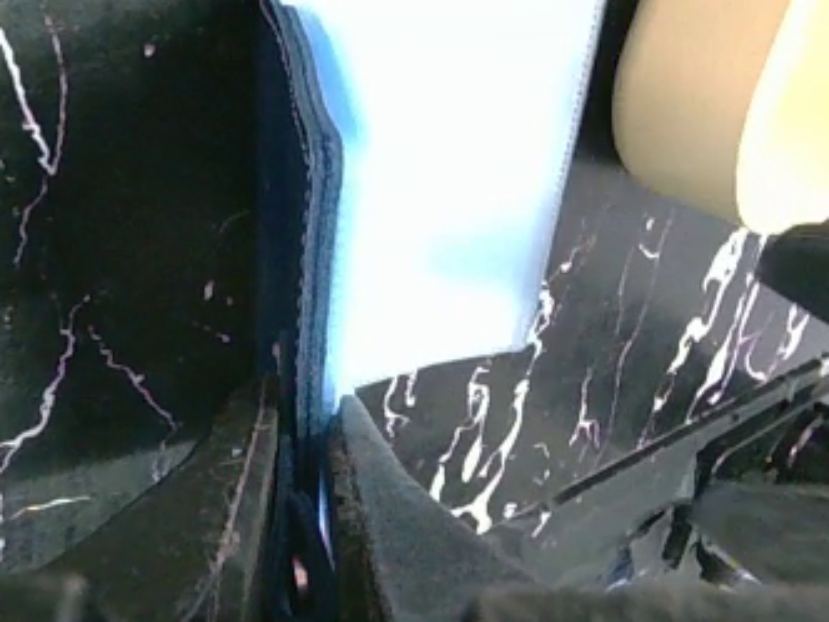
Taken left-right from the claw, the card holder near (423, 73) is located 0.9 in to the right.
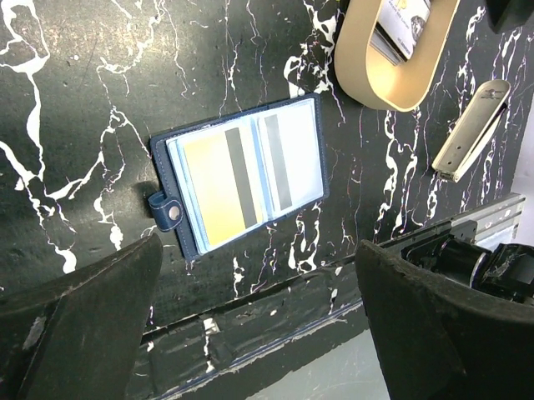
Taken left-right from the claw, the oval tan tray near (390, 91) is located 5.2 in to the right.
